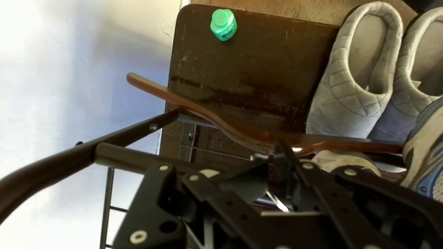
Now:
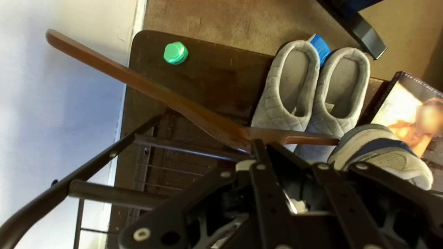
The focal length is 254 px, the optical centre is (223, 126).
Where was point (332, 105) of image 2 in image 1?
[418, 82]
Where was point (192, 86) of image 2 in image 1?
[241, 65]
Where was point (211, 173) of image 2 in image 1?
on the gripper
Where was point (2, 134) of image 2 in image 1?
[52, 119]
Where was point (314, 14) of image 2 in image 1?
out of view
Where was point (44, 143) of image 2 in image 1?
[92, 132]
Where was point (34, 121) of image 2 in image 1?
[83, 109]
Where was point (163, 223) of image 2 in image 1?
on the gripper
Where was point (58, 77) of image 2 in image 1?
[106, 66]
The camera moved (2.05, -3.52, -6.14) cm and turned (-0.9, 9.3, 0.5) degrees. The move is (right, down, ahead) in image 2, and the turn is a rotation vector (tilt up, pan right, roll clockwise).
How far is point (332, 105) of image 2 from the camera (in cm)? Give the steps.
In image 1: (418, 82)
Lens distortion: small
Corrected for the turn = (418, 82) rotated by (0.9, -9.3, -0.5) degrees = (359, 81)
Parallax in x = 359 - 332 = 27 px
Pixels from centre = 359 - 223 = 136 px
Depth = (focal length * move right - pixels from centre * move ahead) / parallax = (254 * 2.05 - 136 * (-6.14)) / 27 = (520.7 - (-835.04)) / 27 = 1355.74 / 27 = 50.2 cm
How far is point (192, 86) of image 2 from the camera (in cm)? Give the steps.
In image 1: (241, 65)
Lens distortion: small
Corrected for the turn = (241, 65) rotated by (0.9, -9.3, -0.5) degrees = (199, 61)
Parallax in y = 61 - 86 = -25 px
Pixels from centre = 61 - 126 = -65 px
Depth = (focal length * move down - pixels from centre * move ahead) / parallax = (254 * (-3.52) - (-65) * (-6.14)) / (-25) = (-894.08 - 399.1) / (-25) = -1293.18 / (-25) = 51.7 cm
